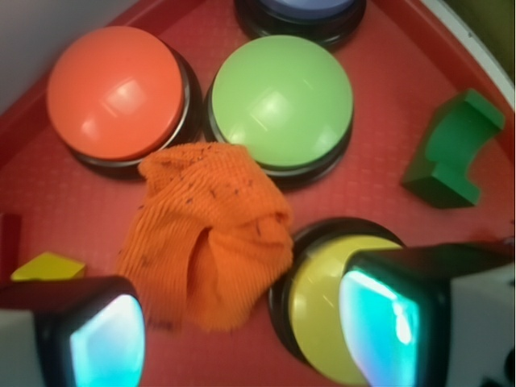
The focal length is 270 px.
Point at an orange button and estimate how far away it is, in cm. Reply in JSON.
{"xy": [115, 84], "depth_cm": 12.8}
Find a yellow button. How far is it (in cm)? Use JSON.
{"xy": [327, 310], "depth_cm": 12.2}
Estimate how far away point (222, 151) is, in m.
0.115
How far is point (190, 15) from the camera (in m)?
0.175
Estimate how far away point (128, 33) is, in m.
0.132
